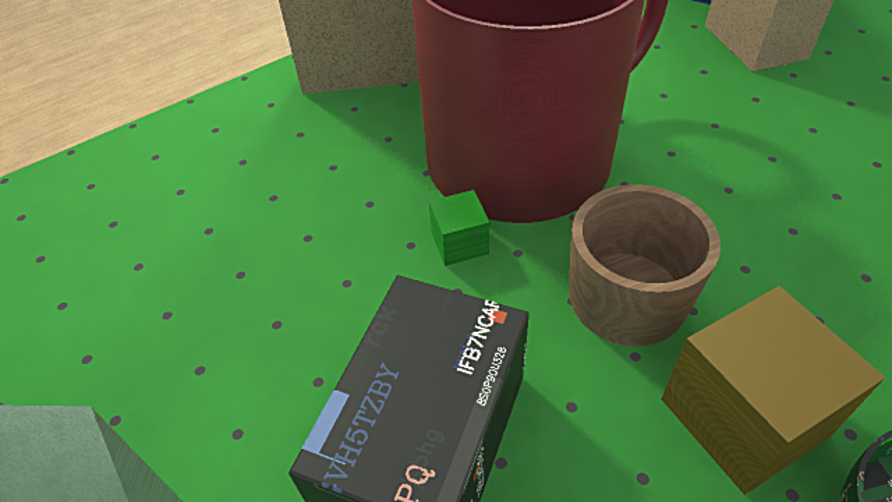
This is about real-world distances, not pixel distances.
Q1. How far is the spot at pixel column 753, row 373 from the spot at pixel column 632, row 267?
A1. 3.2 inches

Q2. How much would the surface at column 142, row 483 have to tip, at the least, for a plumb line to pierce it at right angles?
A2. 90 deg

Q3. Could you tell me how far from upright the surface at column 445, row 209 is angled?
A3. 90 deg

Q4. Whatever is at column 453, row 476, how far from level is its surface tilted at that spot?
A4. 0 deg

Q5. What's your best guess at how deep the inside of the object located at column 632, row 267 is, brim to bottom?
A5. 1.4 inches

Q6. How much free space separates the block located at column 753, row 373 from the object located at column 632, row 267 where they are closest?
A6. 0.6 inches

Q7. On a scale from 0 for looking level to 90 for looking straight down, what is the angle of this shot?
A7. 49 deg

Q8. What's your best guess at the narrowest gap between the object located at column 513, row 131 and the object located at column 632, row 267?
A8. 1.0 inches

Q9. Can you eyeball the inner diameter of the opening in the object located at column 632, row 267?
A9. 1.8 inches

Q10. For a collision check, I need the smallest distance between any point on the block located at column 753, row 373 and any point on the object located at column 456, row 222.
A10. 3.6 inches

